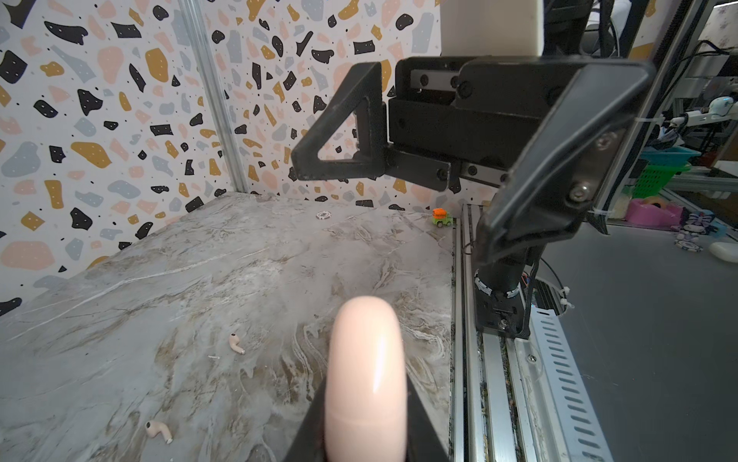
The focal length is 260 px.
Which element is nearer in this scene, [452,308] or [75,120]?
[452,308]

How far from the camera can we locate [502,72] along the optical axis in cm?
11.8

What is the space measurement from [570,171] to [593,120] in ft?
0.090

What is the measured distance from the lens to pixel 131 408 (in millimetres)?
301

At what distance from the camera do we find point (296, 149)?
0.428 ft

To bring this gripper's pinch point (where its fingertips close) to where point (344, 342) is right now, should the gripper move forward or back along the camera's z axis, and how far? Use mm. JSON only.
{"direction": "back", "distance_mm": 28}

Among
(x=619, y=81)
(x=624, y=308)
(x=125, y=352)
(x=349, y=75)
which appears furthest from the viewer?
(x=624, y=308)

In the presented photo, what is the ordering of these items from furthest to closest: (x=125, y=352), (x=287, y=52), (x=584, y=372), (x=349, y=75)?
(x=287, y=52)
(x=125, y=352)
(x=584, y=372)
(x=349, y=75)

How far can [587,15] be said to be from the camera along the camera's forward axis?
0.161 metres

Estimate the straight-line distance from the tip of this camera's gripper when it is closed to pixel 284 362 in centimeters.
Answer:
28.8

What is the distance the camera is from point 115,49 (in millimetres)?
541

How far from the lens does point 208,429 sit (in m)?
0.283

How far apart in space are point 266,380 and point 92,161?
57.7 cm

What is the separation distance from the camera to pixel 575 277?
0.463m

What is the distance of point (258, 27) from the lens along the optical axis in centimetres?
66.3

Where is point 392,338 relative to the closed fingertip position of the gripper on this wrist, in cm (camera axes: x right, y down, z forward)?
(0.9, -2.7, -2.4)

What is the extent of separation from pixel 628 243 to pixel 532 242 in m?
0.650

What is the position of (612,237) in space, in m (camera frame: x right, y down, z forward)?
(0.540, -0.014, 0.560)

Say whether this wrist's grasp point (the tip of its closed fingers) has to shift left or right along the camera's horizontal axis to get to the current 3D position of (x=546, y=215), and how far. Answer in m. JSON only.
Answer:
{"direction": "right", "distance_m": 0.082}

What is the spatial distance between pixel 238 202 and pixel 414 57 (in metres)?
0.736

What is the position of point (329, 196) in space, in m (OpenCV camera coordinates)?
(-0.111, -0.141, 0.835)

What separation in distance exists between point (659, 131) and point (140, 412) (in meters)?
1.116

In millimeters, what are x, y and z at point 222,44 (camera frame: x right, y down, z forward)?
(-381, -505, 703)

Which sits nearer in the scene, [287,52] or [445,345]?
[445,345]

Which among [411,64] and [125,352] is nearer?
[411,64]

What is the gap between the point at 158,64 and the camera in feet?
2.037

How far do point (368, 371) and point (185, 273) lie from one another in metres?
0.564
